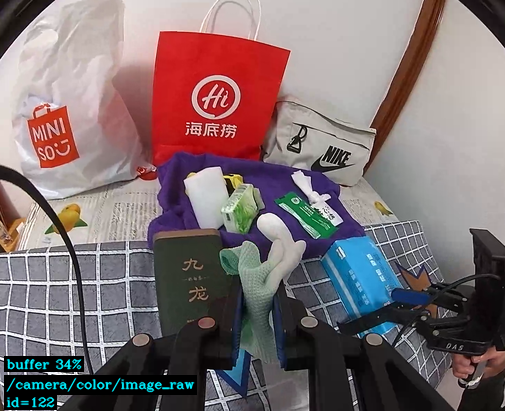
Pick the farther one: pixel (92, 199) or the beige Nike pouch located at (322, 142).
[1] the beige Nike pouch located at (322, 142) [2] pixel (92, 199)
[1]

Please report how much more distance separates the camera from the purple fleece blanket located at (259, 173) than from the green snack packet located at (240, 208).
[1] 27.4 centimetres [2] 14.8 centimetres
[2]

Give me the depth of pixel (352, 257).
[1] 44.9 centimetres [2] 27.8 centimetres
[2]

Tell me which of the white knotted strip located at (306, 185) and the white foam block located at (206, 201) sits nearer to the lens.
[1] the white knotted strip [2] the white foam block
[2]

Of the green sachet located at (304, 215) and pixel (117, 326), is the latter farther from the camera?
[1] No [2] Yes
[1]

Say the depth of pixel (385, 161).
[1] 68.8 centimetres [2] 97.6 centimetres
[1]

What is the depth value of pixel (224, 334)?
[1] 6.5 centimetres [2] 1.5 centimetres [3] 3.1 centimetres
[1]

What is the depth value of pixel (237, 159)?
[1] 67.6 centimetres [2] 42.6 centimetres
[2]

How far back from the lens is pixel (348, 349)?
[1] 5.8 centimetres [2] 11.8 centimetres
[1]

